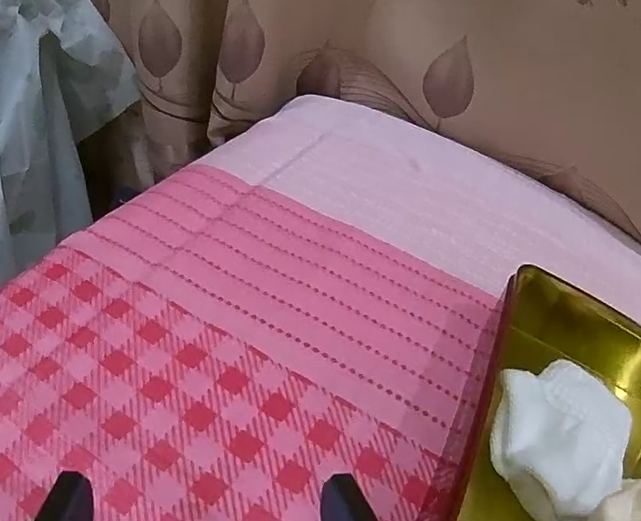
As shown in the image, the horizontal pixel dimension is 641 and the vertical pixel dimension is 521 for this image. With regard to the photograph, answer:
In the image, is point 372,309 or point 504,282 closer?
point 372,309

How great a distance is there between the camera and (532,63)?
40.2 cm

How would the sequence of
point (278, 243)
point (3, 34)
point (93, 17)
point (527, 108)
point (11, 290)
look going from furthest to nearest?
point (93, 17) → point (3, 34) → point (527, 108) → point (278, 243) → point (11, 290)

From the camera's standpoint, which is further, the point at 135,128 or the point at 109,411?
the point at 135,128

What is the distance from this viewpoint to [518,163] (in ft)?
1.541

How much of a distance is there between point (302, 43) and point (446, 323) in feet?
1.168

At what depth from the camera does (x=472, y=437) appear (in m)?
0.179

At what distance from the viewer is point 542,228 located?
0.405m

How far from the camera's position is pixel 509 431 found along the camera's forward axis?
206 mm

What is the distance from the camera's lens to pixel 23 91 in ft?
1.783

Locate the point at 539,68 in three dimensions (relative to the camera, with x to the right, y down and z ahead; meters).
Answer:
(0.205, -0.177, 0.400)

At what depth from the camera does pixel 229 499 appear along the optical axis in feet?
0.608

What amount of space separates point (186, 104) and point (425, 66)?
25.9 centimetres

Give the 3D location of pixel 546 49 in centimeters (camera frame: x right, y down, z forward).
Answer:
(20.9, -19.1, 38.5)

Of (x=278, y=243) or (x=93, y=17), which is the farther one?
(x=93, y=17)

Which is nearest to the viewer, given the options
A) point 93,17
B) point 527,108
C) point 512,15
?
point 512,15

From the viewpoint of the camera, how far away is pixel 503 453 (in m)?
0.204

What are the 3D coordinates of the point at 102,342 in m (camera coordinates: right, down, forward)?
(-0.110, 0.040, 0.233)

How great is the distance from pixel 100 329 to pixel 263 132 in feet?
0.859

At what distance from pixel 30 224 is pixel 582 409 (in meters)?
0.717

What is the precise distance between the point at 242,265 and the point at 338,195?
11.4 centimetres

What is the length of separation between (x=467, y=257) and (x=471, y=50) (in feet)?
0.717

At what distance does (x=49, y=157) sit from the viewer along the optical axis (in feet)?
2.091
